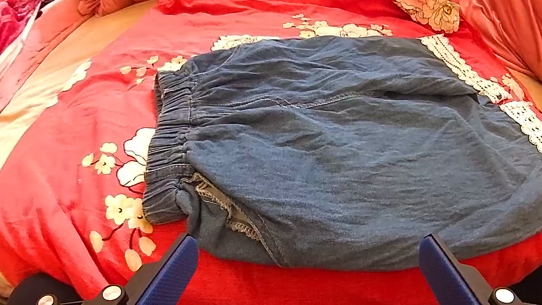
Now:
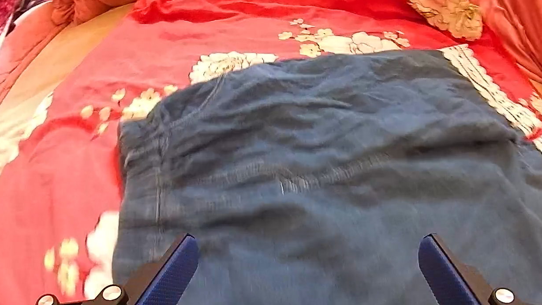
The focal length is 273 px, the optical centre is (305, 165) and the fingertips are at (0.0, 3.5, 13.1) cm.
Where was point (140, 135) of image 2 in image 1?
[174, 79]
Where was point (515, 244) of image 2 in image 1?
[472, 164]
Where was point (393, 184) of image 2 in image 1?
[363, 110]
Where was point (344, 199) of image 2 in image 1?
[325, 116]
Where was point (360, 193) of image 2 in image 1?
[337, 114]
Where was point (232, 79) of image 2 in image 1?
[246, 47]
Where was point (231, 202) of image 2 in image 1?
[243, 112]
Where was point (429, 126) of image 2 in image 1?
[394, 76]
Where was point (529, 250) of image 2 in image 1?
[486, 170]
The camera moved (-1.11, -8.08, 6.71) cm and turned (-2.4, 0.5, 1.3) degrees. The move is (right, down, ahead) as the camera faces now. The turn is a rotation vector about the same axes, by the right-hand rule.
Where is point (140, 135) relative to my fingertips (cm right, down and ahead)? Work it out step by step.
In image 1: (174, 79)
Lens distortion: too large to triangulate
Depth: about 20.9 cm
Right of the camera: about -14.6 cm
Down from the camera: about -2.6 cm
From the fingertips = (right, down, depth) - fingertips = (-14.6, -2.6, 20.9) - (0.0, 3.5, 13.1) = (-14.6, -6.1, 7.8) cm
If I closed now, would that point be between the fingertips? no
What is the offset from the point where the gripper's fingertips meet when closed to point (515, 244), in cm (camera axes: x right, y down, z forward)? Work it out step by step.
In image 1: (472, 164)
Lens distortion: too large to triangulate
Depth: about 16.5 cm
Right of the camera: about 16.9 cm
Down from the camera: about 6.4 cm
From the fingertips = (right, down, depth) - fingertips = (16.9, 6.4, 16.5) - (0.0, 3.5, 13.1) = (16.9, 2.9, 3.4) cm
If I closed now, would that point be between the fingertips? no
